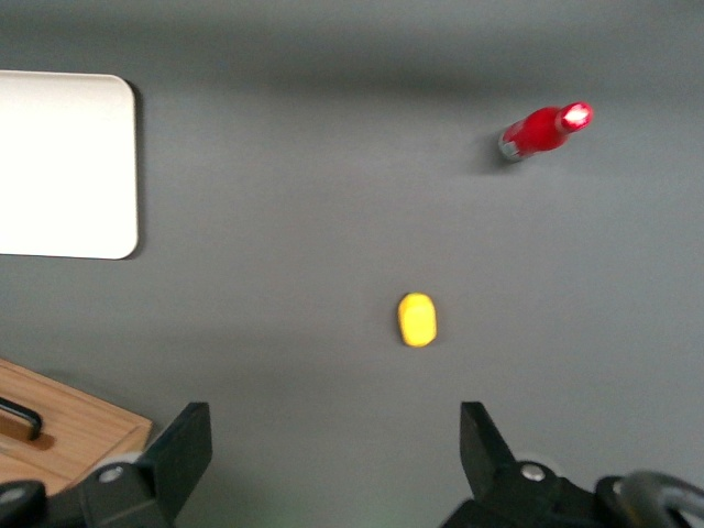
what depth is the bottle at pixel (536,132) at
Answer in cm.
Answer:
49.0
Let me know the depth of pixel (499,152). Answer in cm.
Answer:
61.1
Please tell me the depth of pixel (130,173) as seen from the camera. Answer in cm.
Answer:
62.4
